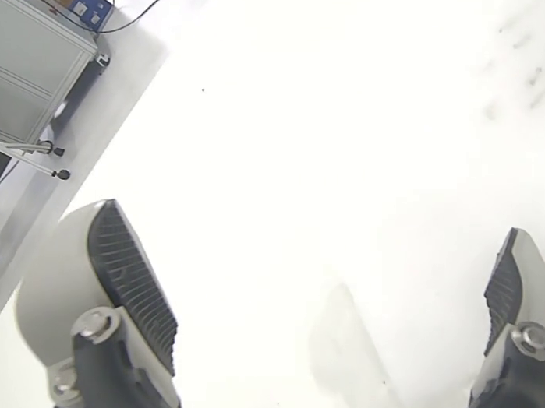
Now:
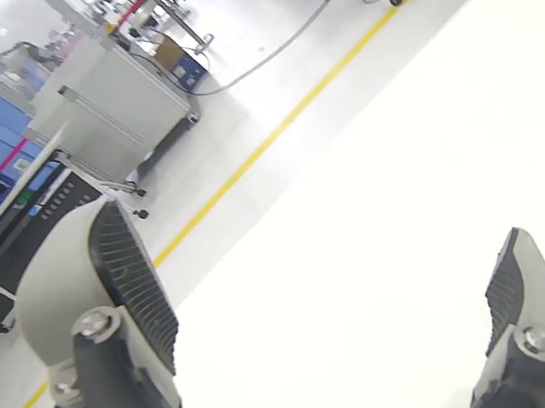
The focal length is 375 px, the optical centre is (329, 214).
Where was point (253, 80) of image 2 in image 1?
[164, 8]
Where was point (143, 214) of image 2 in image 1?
[64, 175]
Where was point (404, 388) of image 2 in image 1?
[248, 313]
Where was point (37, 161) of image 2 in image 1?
out of view
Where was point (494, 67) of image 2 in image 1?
out of view
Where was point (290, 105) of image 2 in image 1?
[206, 31]
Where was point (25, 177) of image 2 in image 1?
out of view
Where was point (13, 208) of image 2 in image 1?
out of view
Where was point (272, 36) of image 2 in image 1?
out of view
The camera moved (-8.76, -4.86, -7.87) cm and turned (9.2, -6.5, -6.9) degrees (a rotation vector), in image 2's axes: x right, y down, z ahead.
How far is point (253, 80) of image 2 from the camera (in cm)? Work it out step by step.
Same point in image 1: (164, 8)
Lens distortion: too large to triangulate
Estimated depth ≈ 282.1 cm
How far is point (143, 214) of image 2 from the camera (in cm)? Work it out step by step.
Same point in image 1: (64, 175)
Lens distortion: too large to triangulate
Estimated depth ≈ 263.7 cm
